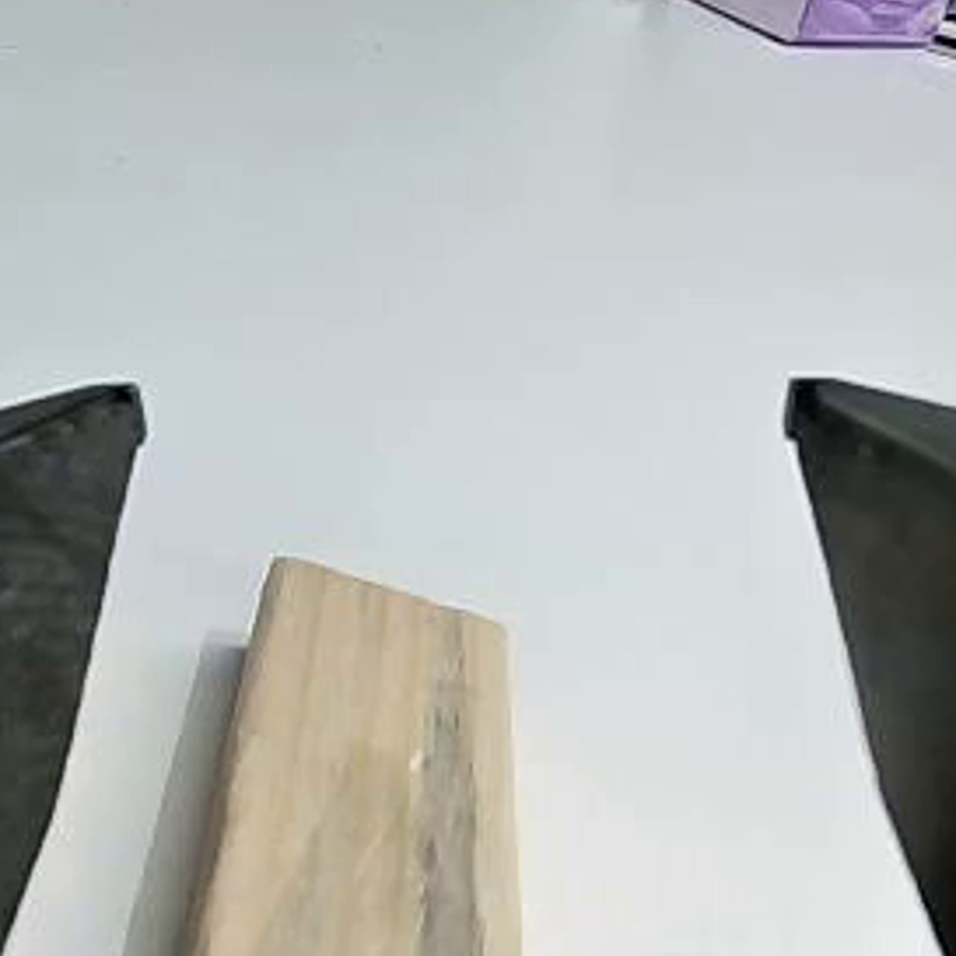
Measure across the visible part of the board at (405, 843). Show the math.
True size ≈ 3.5 cm
Endpoints: (211, 843), (513, 843)
Size in pixels = 513 - 211 = 302 px
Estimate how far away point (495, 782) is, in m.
0.14
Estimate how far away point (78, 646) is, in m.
0.09
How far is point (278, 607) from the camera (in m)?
0.15
